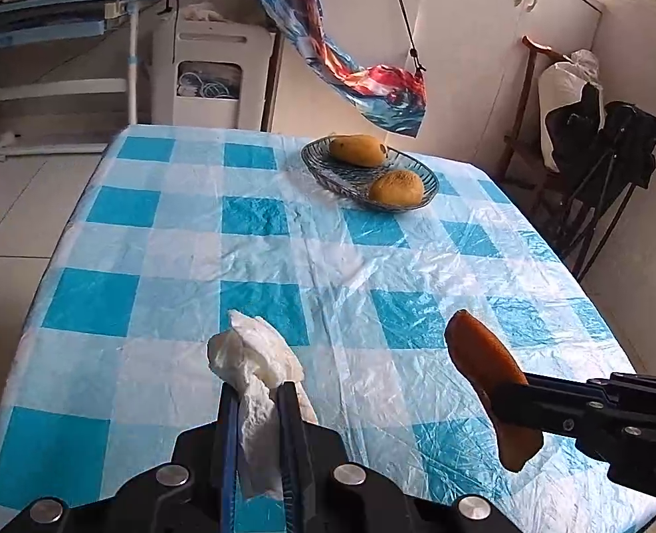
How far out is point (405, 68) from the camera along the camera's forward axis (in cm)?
120.1

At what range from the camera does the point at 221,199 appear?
347mm

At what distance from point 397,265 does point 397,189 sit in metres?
0.089

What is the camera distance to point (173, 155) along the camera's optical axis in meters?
0.388

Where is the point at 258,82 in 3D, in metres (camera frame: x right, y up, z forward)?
(-0.193, 0.565, 1.154)

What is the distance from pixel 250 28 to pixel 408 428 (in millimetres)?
1167

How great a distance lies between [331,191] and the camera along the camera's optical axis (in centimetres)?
40.1

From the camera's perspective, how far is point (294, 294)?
0.278 m

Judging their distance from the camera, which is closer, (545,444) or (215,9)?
(545,444)

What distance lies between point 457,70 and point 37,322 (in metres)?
1.410

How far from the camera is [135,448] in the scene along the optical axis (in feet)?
0.537

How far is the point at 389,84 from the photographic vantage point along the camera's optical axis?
1.180m

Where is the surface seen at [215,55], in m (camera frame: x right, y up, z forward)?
(-0.304, 0.631, 1.066)

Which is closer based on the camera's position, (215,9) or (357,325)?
(357,325)

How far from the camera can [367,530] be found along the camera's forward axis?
6.1cm

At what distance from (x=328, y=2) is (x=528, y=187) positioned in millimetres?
1019
